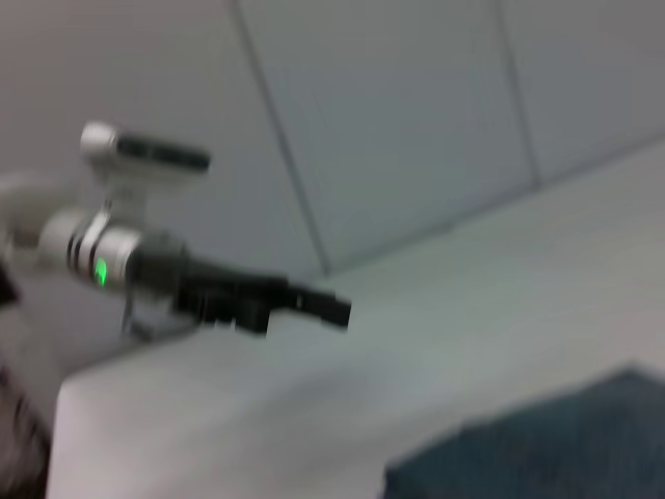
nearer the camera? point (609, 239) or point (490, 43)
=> Point (609, 239), by the look of it.
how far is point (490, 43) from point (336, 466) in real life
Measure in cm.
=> About 68.7 cm, straight-line.
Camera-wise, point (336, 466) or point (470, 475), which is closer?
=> point (470, 475)
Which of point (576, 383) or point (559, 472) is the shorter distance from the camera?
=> Point (559, 472) sits closer.
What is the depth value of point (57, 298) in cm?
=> Depth: 81.5 cm.
